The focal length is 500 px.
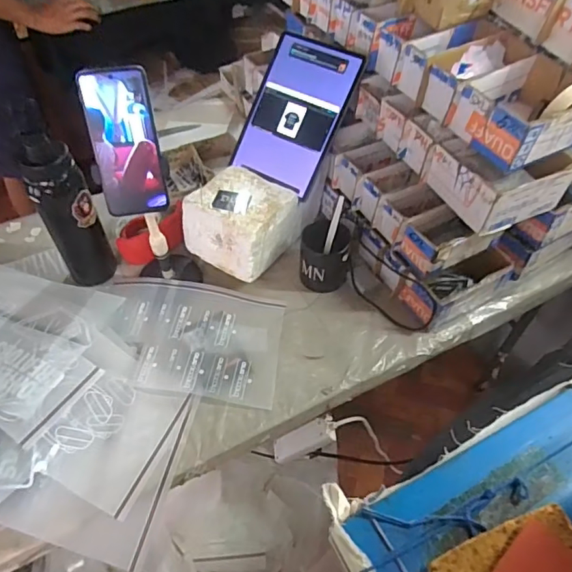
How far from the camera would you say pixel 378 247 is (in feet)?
2.735

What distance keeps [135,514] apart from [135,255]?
0.448 meters

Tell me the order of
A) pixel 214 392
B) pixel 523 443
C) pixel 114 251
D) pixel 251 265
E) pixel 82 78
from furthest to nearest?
pixel 114 251 > pixel 251 265 > pixel 214 392 > pixel 82 78 > pixel 523 443

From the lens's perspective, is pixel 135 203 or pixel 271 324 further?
pixel 271 324

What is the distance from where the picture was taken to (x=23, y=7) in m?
1.212

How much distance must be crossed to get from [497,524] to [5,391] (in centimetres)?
60.3

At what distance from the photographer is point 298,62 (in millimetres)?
845

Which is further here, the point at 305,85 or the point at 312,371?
the point at 305,85

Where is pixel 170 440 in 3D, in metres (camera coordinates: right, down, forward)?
(-0.160, 0.213, 0.685)

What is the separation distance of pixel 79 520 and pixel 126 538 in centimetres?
6.6

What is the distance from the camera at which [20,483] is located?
0.603m

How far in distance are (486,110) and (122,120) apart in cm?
46.7

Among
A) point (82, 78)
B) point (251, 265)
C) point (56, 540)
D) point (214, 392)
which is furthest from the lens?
point (251, 265)

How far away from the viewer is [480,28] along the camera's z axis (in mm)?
795

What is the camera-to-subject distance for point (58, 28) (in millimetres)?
1255

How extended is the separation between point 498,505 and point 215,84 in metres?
1.231

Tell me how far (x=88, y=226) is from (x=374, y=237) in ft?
1.513

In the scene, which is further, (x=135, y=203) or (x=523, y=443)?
(x=135, y=203)

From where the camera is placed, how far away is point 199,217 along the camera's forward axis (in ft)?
2.633

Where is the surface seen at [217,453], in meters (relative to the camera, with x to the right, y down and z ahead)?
(-0.093, 0.229, 0.680)

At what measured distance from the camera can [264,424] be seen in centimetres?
70.4

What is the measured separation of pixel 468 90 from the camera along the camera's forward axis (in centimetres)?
66.8

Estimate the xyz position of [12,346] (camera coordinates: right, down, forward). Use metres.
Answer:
(-0.390, 0.087, 0.708)
